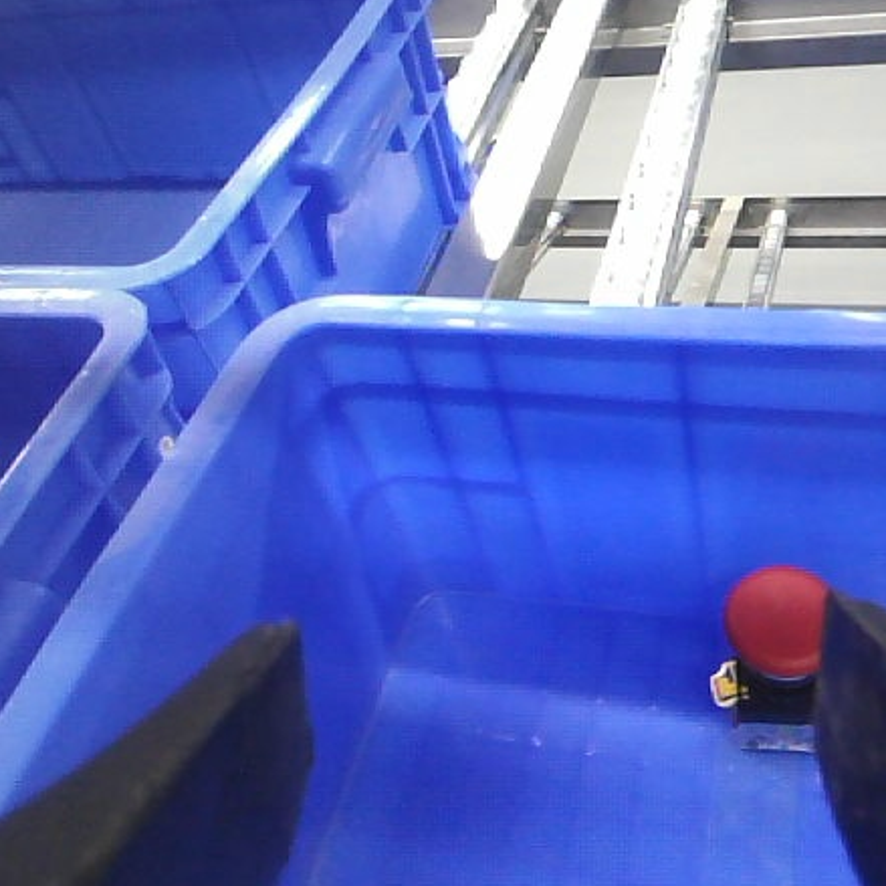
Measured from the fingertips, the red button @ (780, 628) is 207mm away.
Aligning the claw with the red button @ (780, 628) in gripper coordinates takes 72mm to the right and 100mm down.
